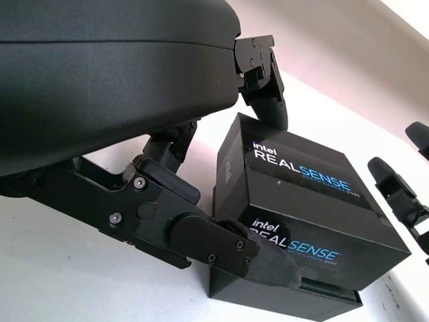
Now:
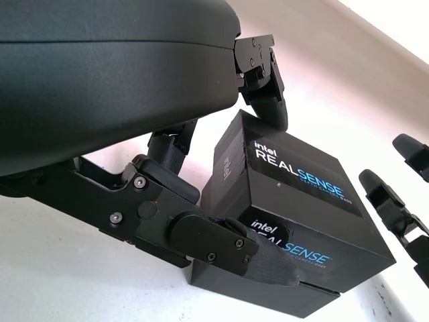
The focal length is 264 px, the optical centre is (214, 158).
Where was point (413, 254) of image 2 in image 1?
[425, 247]
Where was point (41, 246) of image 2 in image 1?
[56, 268]
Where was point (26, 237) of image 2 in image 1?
[39, 260]
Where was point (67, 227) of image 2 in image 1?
[81, 242]
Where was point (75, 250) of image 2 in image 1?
[93, 269]
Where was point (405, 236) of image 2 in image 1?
[416, 227]
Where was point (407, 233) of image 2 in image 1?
[418, 224]
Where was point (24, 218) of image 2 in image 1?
[35, 237]
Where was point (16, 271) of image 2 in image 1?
[33, 300]
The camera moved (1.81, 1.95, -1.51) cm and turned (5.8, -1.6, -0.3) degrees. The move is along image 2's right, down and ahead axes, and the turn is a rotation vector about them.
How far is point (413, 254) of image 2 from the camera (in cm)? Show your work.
Same point in image 1: (425, 247)
Lens distortion: small
Corrected for the turn = (425, 247) rotated by (-5.8, 1.6, 0.3) degrees = (446, 282)
Parallax in x = 446 − 413 = 33 px
Pixels from centre = 446 − 214 = 232 px
Depth = (focal length × move right − pixels from centre × move ahead) / parallax = (264 × 1.81 − 232 × (-1.51)) / 33 = (477.84 − (-350.32)) / 33 = 828.16 / 33 = 25.1 cm
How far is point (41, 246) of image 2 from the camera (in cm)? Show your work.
Same point in image 1: (56, 268)
Lens distortion: small
Corrected for the turn = (56, 268) rotated by (-5.8, 1.6, 0.3) degrees = (58, 298)
Parallax in y = 298 − 246 = 52 px
Pixels from centre = 298 − 158 = 140 px
Depth = (focal length × move down − pixels from centre × move ahead) / parallax = (264 × 1.95 − 140 × (-1.51)) / 52 = (514.8 − (-211.4)) / 52 = 726.2 / 52 = 14.0 cm
